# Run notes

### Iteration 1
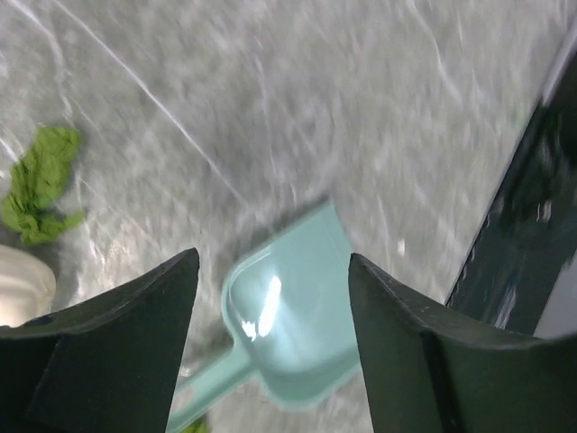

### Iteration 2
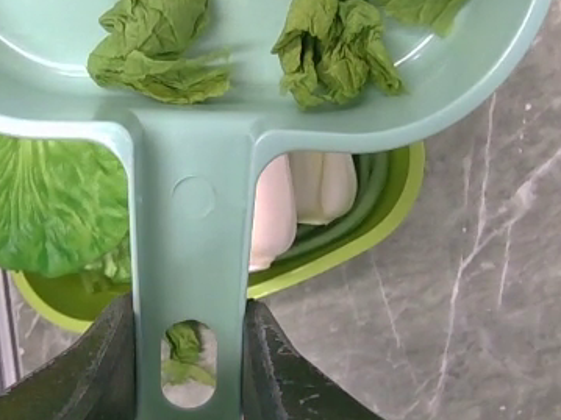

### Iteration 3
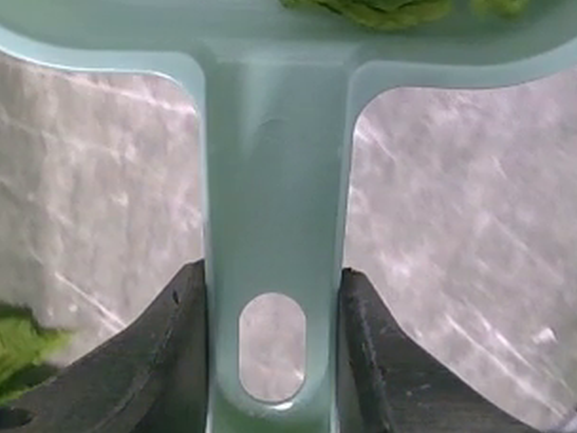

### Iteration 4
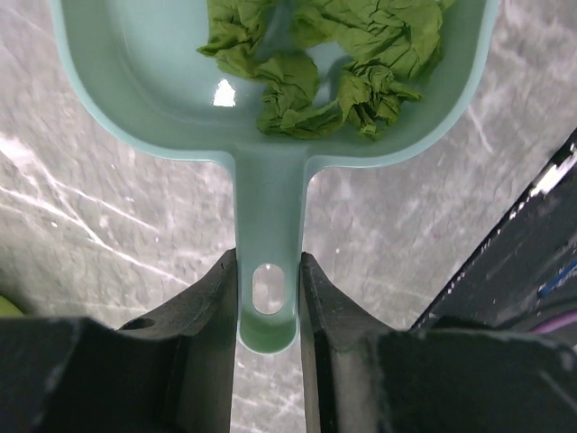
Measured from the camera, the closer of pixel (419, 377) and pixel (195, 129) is pixel (419, 377).
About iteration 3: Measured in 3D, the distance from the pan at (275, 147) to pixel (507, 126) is 11.4 cm.
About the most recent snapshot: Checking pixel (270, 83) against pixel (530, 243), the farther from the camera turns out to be pixel (530, 243).
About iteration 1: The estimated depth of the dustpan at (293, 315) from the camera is 31.0 cm.
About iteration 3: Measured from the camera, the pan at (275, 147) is 12.8 cm away.
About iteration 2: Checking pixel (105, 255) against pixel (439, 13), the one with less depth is pixel (439, 13).
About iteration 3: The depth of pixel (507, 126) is 21.8 cm.
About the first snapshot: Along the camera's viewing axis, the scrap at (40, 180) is 24.1 cm out.
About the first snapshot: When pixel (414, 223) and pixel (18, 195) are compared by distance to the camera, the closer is pixel (18, 195).
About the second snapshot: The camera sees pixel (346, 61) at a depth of 13.5 cm.
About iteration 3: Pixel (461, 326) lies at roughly 26.8 cm from the camera.
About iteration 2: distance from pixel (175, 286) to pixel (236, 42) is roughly 5.8 cm
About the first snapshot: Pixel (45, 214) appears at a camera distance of 25.1 cm.
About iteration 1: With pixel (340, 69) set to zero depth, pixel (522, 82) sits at 5.0 cm.
